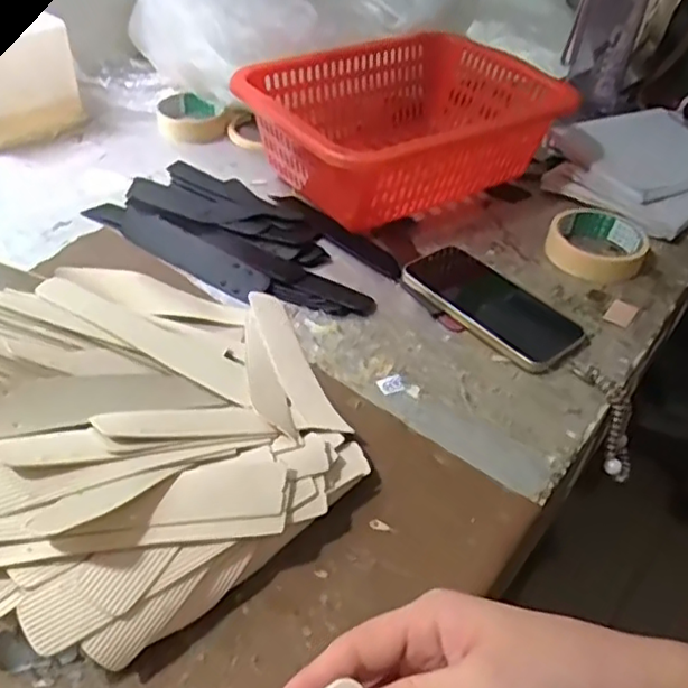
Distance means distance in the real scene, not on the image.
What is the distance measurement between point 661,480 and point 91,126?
1.142m

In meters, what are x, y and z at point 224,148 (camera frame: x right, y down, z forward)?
(-0.138, -0.226, 0.808)

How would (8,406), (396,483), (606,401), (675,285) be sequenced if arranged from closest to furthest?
1. (8,406)
2. (396,483)
3. (606,401)
4. (675,285)

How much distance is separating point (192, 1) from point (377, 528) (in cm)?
57.4

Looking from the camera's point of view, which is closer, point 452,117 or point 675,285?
point 675,285

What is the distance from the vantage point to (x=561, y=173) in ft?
2.545

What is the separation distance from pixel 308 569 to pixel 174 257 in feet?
1.129

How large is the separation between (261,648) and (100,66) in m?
0.833

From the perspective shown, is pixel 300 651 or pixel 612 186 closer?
pixel 300 651

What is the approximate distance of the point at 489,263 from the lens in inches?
26.64

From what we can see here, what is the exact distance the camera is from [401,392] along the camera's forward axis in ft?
1.774

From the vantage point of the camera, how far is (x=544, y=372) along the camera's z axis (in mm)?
566

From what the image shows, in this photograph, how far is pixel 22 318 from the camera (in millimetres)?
457

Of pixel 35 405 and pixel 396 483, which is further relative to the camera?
pixel 396 483

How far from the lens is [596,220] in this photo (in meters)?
0.704

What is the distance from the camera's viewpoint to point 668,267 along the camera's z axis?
67.9 cm

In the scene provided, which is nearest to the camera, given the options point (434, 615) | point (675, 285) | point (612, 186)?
point (434, 615)

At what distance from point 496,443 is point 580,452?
0.210 feet

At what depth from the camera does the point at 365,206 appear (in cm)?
65.7

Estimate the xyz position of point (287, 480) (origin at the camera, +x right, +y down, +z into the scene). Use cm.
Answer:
(-3.4, 8.2, 41.9)

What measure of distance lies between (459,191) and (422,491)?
0.397 metres

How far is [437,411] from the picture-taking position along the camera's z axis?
52.9cm

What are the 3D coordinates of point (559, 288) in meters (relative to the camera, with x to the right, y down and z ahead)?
(0.203, -0.052, 0.658)
